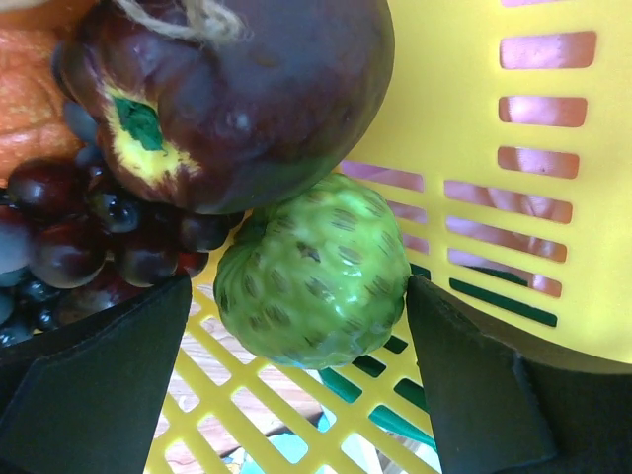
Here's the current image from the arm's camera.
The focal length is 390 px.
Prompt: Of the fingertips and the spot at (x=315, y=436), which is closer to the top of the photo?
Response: The fingertips.

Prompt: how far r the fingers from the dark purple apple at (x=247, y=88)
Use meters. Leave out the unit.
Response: 0.088

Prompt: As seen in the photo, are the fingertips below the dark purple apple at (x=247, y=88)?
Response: Yep.

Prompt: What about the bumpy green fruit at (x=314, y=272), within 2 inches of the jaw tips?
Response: Yep.

